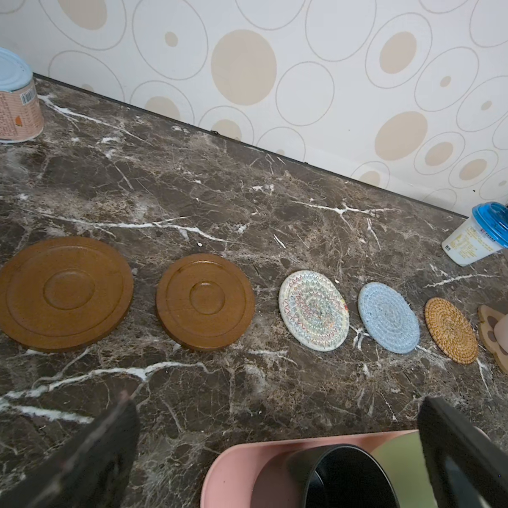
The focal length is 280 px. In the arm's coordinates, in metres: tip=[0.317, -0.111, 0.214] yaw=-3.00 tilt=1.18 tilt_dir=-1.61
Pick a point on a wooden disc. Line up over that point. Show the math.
Wooden disc: pixel (64, 286)
Going straight down, the gripper lands at: (181, 463)
Gap right in the image ≈ -0.137 m
Gap up in the image ≈ 0.125 m
Image right, in the arm's axes = (cos(yaw), sin(yaw)) = (cos(-3.00), sin(-3.00)) = (-0.990, -0.141)
Image up, in the arm's axes = (-sin(yaw), cos(yaw)) = (0.141, -0.990)
Move = gap right * image right + gap up * image up = -0.137 * (-0.990, -0.141) + 0.125 * (0.141, -0.990) = (0.153, -0.104) m
Target = tip + move = (0.317, -0.111) + (0.153, -0.104) = (0.470, -0.215) m
Length of the move = sqrt(0.153^2 + (-0.104)^2) = 0.185 m
Lined up to begin with (within 0.02 m)? 0.185 >= 0.02, so no
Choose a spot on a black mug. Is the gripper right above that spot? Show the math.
Black mug: pixel (303, 489)
Going straight down, the gripper lands at: (181, 463)
Gap right in the image ≈ 0.065 m
Gap up in the image ≈ -0.017 m
Image right, in the arm's axes = (cos(yaw), sin(yaw)) = (cos(-3.00), sin(-3.00)) = (-0.990, -0.141)
Image up, in the arm's axes = (-sin(yaw), cos(yaw)) = (0.141, -0.990)
Move = gap right * image right + gap up * image up = 0.065 * (-0.990, -0.141) + (-0.017) * (0.141, -0.990) = (-0.067, 0.008) m
Target = tip + move = (0.317, -0.111) + (-0.067, 0.008) = (0.250, -0.103) m
Length of the move = sqrt((-0.067)^2 + 0.008^2) = 0.067 m
Lined up (within 0.02 m)? 0.067 >= 0.02, so no
